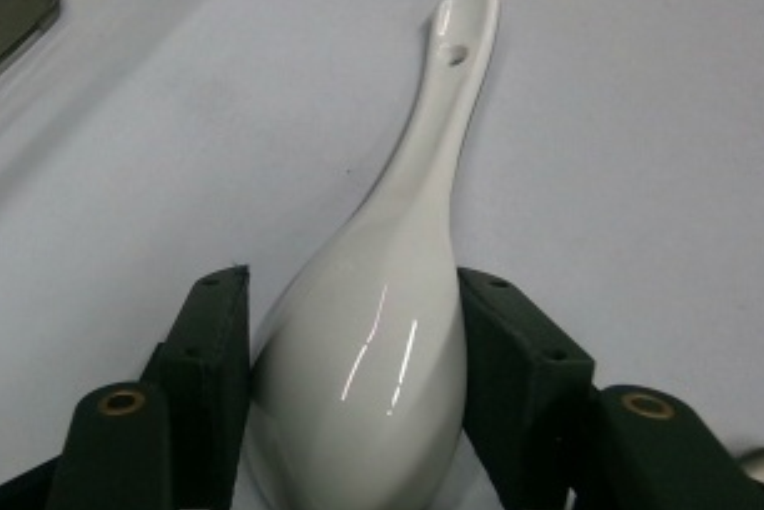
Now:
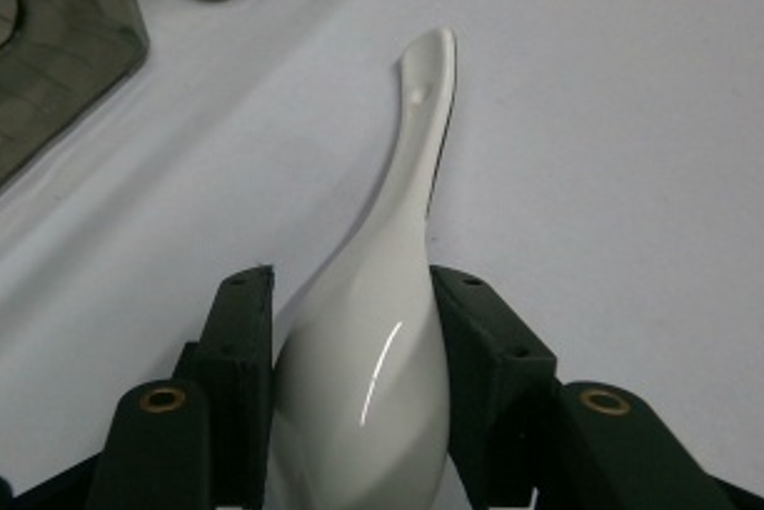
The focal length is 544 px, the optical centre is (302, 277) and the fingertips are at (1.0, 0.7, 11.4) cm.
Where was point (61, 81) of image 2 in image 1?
out of view
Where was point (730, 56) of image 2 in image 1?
out of view
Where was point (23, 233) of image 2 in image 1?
out of view
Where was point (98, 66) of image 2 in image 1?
[7, 22]
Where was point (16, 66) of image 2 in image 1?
out of view
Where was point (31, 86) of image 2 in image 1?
out of view
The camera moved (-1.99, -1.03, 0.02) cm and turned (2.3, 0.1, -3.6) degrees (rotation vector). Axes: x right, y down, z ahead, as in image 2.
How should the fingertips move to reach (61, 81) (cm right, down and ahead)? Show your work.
Match in image 1: out of view, so can't triangulate
Depth by eye ≈ 13.8 cm
Right of the camera = (x - centre x) × depth / focal length = (61 - 302) × 13.8 / 544 = -6.1 cm
Down from the camera = (y - centre y) × depth / focal length = (81 - 277) × 13.8 / 544 = -5.0 cm
Offset = (right, down, depth) - fingertips = (-6.1, -5.0, 13.8) - (1.0, 0.7, 11.4) = (-7.1, -5.7, 2.4) cm
Would closing now pinch that exact spot? no
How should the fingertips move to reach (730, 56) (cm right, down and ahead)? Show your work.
Match in image 1: out of view, so can't triangulate
Depth by eye ≈ 16.3 cm
Right of the camera ≈ 13.0 cm
Down from the camera ≈ -6.7 cm
Offset = (right, down, depth) - fingertips = (13.0, -6.7, 16.3) - (1.0, 0.7, 11.4) = (12.0, -7.4, 4.9) cm
Would closing now pinch that exact spot? no
